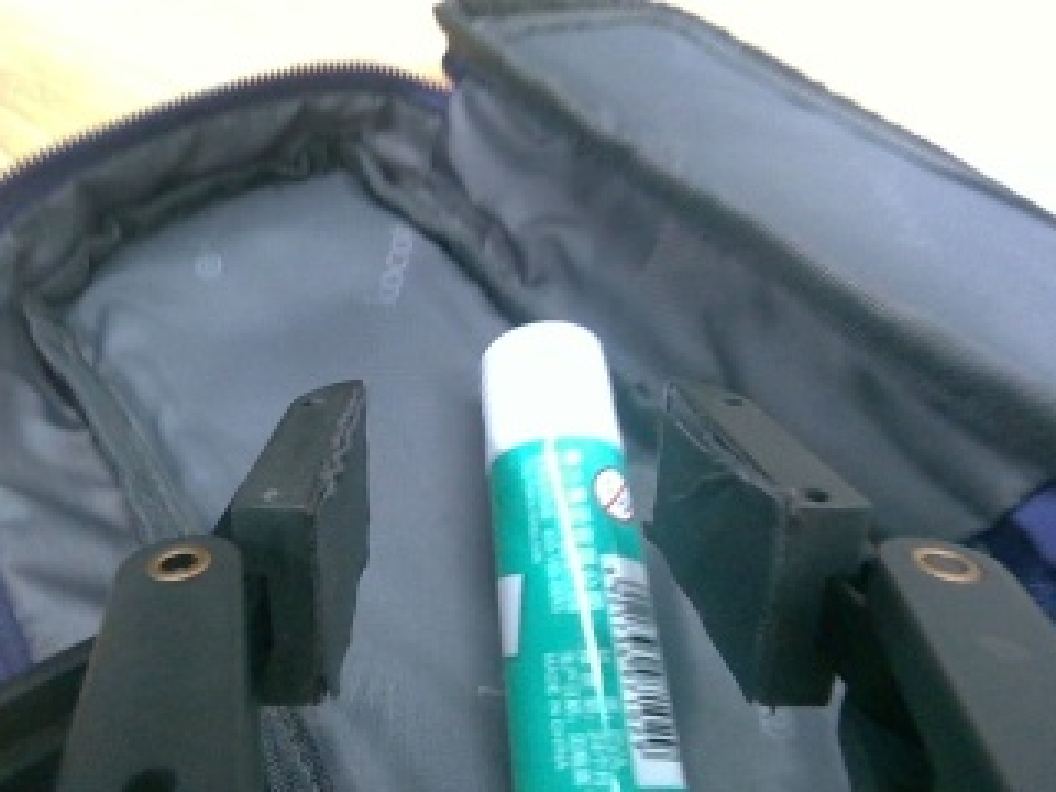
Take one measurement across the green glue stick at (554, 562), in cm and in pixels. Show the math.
Real size ≈ 2.4 cm
Opposite edges: (498, 571), (642, 550)
Size in pixels = √((642 - 498)² + (571 - 550)²) = 146 px
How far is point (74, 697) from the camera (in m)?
0.062
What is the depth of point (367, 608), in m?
0.132
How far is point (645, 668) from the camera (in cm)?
10.6
